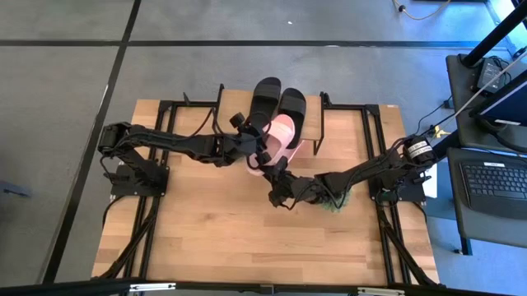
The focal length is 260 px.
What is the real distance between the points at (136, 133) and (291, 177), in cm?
44.9
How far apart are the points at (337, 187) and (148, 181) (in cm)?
64.0
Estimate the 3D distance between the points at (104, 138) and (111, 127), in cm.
3.6
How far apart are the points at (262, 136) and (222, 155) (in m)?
0.13
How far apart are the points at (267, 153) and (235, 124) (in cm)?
13.7
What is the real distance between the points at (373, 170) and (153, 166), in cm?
70.9
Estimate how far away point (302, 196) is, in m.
0.70
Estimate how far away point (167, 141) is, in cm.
69.3
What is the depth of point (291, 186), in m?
0.79
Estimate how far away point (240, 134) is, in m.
0.71
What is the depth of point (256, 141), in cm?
77.6
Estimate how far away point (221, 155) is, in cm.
72.1
